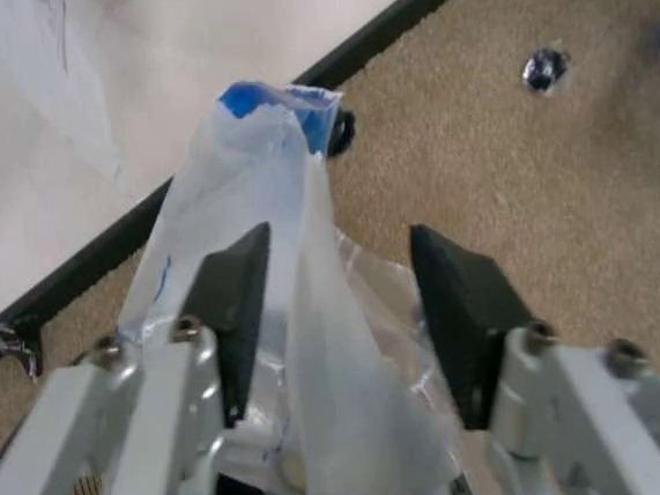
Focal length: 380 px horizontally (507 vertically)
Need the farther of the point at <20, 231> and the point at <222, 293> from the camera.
Of the pair the point at <20, 231> and the point at <222, 293>, the one farther out is the point at <20, 231>.
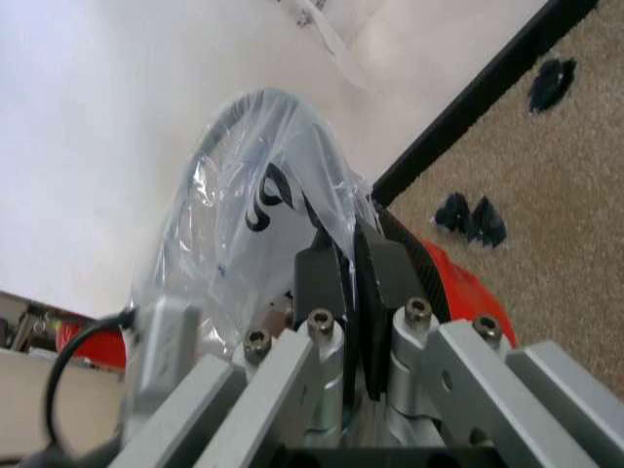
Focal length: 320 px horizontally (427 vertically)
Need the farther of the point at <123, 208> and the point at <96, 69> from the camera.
Of the pair the point at <123, 208> and the point at <96, 69>, the one farther out is the point at <123, 208>.
